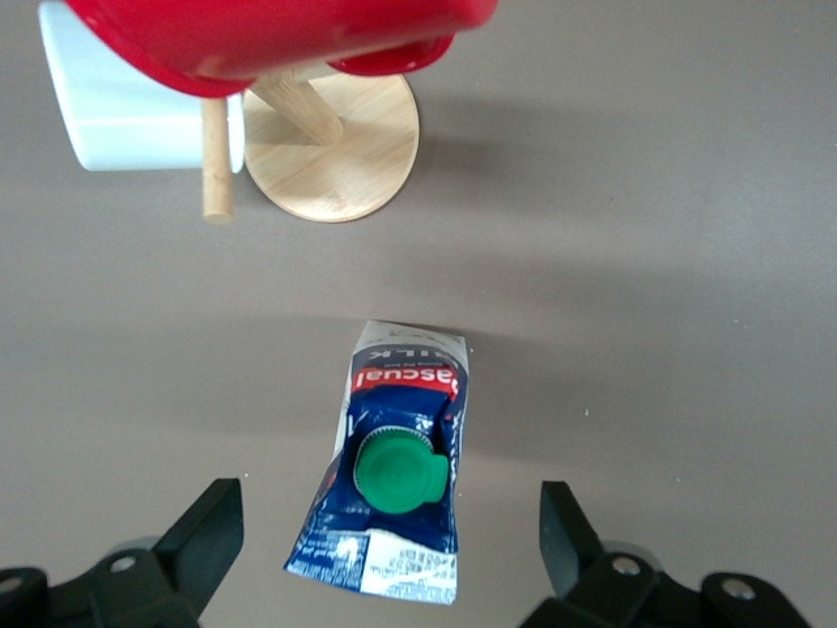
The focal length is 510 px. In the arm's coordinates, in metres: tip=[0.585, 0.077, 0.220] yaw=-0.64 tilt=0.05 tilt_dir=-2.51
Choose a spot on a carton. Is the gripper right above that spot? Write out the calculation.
Carton: pixel (399, 380)
Spot straight below the gripper: (396, 471)
Offset right in the picture: about 0.000 m
Offset up in the picture: about 0.030 m
Picture right, in the arm's axes = (cos(yaw), sin(yaw)) = (cos(-0.64), sin(-0.64)) = (0.802, -0.597)
Picture up, in the arm's axes = (-sin(yaw), cos(yaw)) = (0.597, 0.802)
Move = offset right * picture right + offset up * picture up = 0.000 * (0.802, -0.597) + 0.030 * (0.597, 0.802) = (0.018, 0.024) m
New position = tip + move = (0.585, 0.077) + (0.018, 0.024) = (0.603, 0.101) m
Length of the move = sqrt(0.018^2 + 0.024^2) = 0.030 m
Lined up (within 0.02 m)? 0.030 >= 0.02, so no
